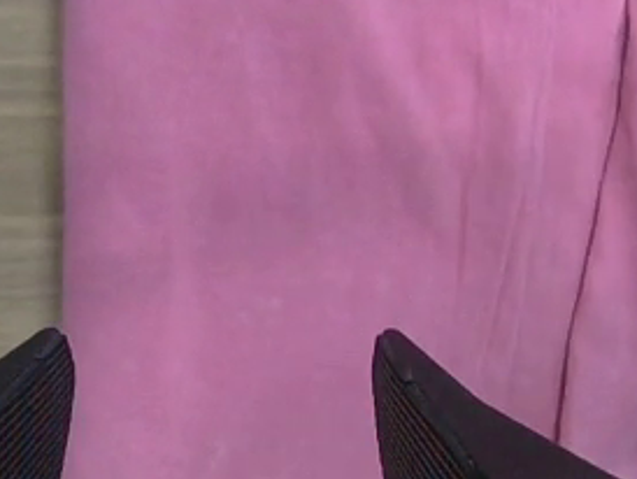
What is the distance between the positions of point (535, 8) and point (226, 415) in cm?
13.1

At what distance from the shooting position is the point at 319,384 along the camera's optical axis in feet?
0.800

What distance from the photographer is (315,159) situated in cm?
22.4

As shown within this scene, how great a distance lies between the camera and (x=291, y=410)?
24.3cm

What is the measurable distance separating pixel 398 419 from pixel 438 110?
0.125 meters

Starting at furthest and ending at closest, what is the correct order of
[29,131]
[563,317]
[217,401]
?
[563,317] > [217,401] > [29,131]

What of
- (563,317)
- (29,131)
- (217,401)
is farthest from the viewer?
(563,317)

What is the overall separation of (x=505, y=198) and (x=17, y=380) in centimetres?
16.1

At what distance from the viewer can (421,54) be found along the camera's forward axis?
22.6 centimetres

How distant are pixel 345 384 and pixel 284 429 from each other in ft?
0.066

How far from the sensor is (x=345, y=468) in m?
0.255

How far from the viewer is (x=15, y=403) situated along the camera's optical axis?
112 millimetres

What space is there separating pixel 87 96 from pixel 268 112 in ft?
0.140

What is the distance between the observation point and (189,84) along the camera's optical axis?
0.675 feet

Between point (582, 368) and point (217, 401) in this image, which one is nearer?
point (217, 401)

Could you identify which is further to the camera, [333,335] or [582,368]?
[582,368]

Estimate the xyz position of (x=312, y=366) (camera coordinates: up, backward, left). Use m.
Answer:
(-0.033, -0.242, 0.002)

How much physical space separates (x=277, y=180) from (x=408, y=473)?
0.117 m

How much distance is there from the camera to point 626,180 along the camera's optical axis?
0.260 metres

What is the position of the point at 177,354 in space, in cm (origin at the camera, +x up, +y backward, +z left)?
(-2.9, -22.6, 3.5)

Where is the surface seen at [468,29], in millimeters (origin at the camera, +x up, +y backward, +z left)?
(52, -228, -37)

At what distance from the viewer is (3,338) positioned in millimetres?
210
